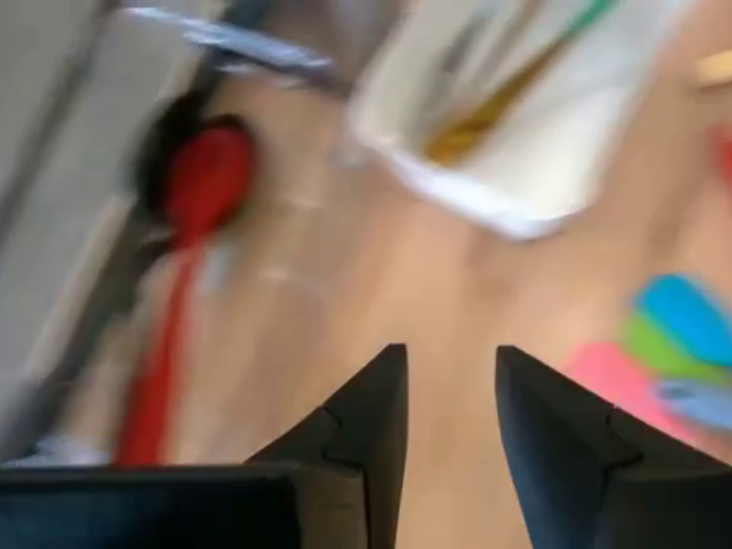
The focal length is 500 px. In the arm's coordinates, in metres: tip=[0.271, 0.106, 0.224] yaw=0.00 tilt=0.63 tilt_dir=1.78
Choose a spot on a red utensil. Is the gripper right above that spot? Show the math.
Red utensil: pixel (208, 185)
Where the gripper would land: (476, 397)
Offset right in the picture: about -0.172 m
Offset up in the picture: about 0.140 m
Picture right, in the arm's axes = (cos(yaw), sin(yaw)) = (cos(0.00), sin(0.00)) = (1.000, 0.000)
Picture up, in the arm's axes = (-sin(yaw), cos(yaw)) = (0.000, 1.000)
Move = offset right * picture right + offset up * picture up = -0.172 * (1.000, 0.000) + 0.140 * (0.000, 1.000) = (-0.172, 0.140) m
Goal = tip + move = (0.271, 0.106) + (-0.172, 0.140) = (0.099, 0.246) m
Length of the move = sqrt((-0.172)^2 + 0.140^2) = 0.222 m
Lined up (within 0.02 m)? 0.222 >= 0.02, so no
